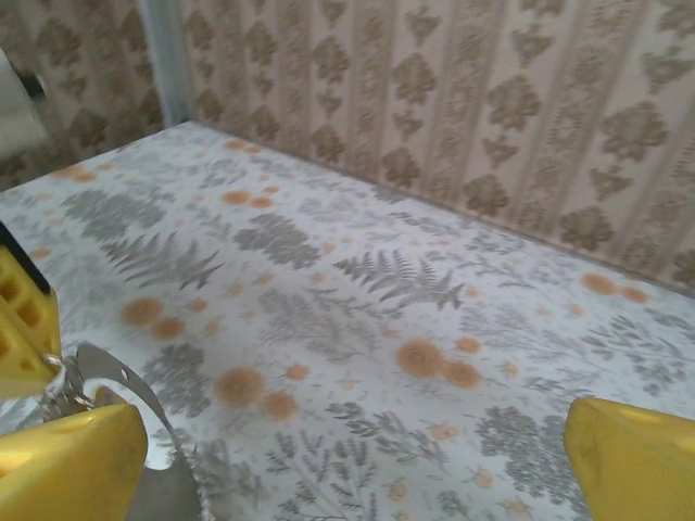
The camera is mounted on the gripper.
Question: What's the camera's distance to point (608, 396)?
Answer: It's roughly 39.4cm from the lens.

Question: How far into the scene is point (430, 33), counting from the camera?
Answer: Somewhere near 55.5cm.

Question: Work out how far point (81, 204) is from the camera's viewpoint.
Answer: 59.0cm.

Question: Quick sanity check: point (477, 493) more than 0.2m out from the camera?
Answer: yep

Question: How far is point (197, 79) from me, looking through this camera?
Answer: It's 82.9cm away.

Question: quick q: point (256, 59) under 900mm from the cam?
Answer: yep

